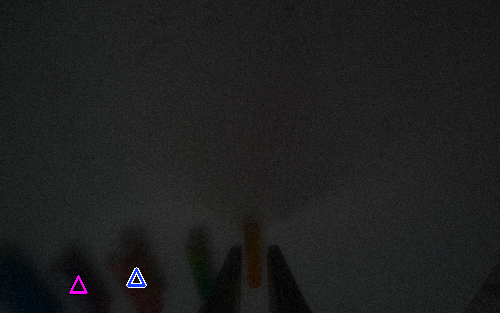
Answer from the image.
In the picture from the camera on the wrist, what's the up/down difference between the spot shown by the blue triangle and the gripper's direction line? 0.006 m down
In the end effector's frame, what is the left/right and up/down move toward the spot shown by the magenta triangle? 0.091 m to the left and 0.010 m down
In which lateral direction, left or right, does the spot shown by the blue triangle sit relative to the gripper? left
